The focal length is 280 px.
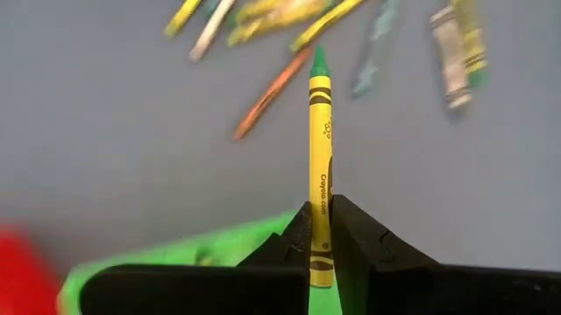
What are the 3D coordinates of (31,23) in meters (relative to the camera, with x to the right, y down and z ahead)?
(-0.199, -0.109, 0.223)

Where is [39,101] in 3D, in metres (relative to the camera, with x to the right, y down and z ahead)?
(-0.190, -0.046, 0.219)

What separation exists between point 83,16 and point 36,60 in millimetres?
51

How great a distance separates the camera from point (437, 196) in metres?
0.222

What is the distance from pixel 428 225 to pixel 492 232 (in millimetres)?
52

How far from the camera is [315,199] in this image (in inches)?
3.91

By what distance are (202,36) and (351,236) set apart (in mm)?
204

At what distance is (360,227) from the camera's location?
0.076 meters

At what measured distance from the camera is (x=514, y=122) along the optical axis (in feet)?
0.744

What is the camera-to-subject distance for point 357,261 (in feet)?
0.216

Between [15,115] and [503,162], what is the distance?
38.6 centimetres

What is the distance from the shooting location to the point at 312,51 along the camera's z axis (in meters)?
0.226

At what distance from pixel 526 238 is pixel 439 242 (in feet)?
0.229

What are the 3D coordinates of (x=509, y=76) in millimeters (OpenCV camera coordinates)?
(185, -68, 229)

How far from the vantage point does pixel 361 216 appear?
0.279 ft

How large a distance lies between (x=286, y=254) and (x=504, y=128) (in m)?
0.247

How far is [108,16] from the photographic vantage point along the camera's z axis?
0.737ft

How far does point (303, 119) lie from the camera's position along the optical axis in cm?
22.3
